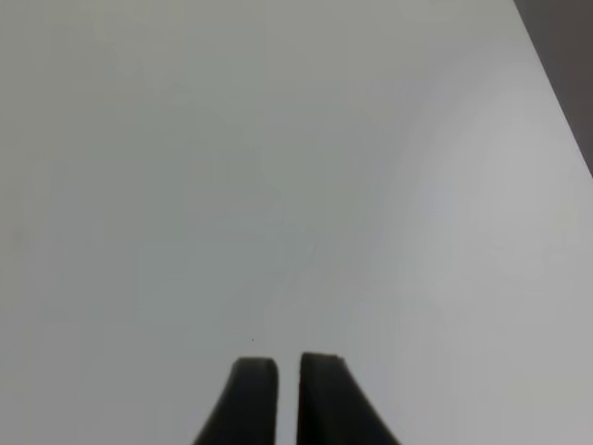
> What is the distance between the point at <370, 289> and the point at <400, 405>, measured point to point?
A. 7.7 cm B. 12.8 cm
A
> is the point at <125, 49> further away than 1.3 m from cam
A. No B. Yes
A
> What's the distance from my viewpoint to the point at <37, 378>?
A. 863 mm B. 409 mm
B
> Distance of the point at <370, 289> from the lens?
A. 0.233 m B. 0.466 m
B
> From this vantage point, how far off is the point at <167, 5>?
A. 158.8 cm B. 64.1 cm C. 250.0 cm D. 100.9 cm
B
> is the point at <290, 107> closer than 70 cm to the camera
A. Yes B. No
A
